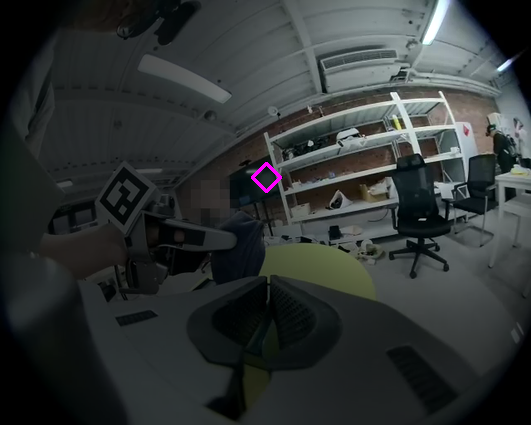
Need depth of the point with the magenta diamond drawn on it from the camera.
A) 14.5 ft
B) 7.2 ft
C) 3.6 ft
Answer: B) 7.2 ft
